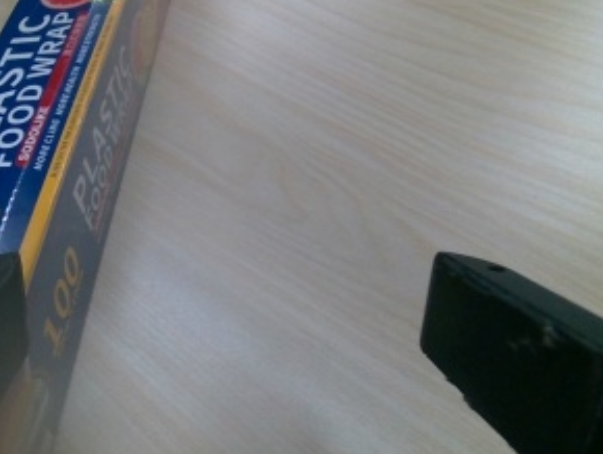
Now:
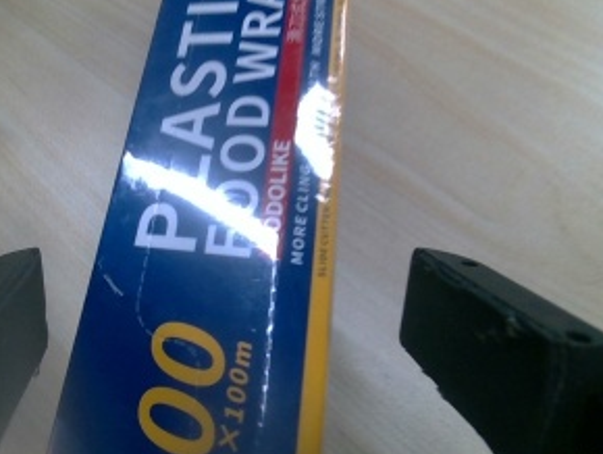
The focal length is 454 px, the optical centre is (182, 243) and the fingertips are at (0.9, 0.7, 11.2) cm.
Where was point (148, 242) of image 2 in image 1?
out of view
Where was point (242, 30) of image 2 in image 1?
[39, 50]
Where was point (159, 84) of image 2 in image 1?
out of view
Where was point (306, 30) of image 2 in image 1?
[75, 50]
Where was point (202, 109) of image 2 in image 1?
[4, 93]
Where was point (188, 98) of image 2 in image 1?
out of view
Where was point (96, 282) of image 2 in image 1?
out of view
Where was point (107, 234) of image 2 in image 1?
out of view
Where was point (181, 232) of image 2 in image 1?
out of view
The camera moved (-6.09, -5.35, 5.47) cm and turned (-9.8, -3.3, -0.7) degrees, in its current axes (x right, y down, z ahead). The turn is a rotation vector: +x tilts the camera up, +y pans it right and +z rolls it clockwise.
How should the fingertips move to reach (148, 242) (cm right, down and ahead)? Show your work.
In image 1: out of view, so can't triangulate
Depth by eye: about 9.5 cm
Right of the camera = (x - centre x) * depth / focal length = (148 - 182) * 9.5 / 454 = -0.7 cm
Down from the camera = (y - centre y) * depth / focal length = (242 - 243) * 9.5 / 454 = 0.0 cm
From the fingertips = (right, down, depth) - fingertips = (-0.7, 0.0, 9.5) - (0.9, 0.7, 11.2) = (-1.6, -0.7, -1.7) cm
If I closed now, would that point be between the fingertips? maybe
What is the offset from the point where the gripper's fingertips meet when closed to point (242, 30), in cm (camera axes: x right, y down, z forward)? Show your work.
In image 1: (39, 50)
Lens distortion: small
Without the rotation = (39, 50) rotated by (9.8, 3.3, 0.7) degrees = (58, -47)
Parallax in x = 58 - 242 = -184 px
Pixels from centre = 58 - 182 = -124 px
Depth = (focal length * move right - pixels from centre * move ahead) / parallax = (454 * (-6.09) - (-124) * 5.47) / (-184) = (-2764.86 - (-678.28)) / (-184) = -2086.58 / (-184) = 11.3 cm
Right of the camera = (x - centre x) * depth / focal length = (242 - 182) * 11.3 / 454 = 1.5 cm
Down from the camera = (y - centre y) * depth / focal length = (30 - 243) * 11.3 / 454 = -5.3 cm
From the fingertips = (right, down, depth) - fingertips = (1.5, -5.3, 11.3) - (0.9, 0.7, 11.2) = (0.6, -6.0, 0.1) cm
If I closed now, would that point be between the fingertips? no
